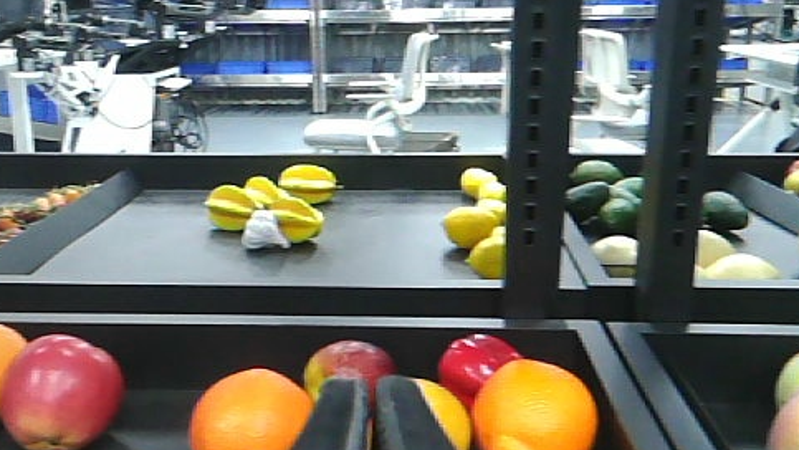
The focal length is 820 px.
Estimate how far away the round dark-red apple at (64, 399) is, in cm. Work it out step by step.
Physical size ≈ 9.1 cm
Endpoints: (8, 371), (110, 422)
Size in the image = √((110 − 8)² + (422 − 371)²) = 114 px
Distance from the camera = focal length × physical size / size in the image = 820 × 9.1 / 114 = 65.5 cm
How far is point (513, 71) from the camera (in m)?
0.724
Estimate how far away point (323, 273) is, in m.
1.111
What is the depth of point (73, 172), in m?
1.591
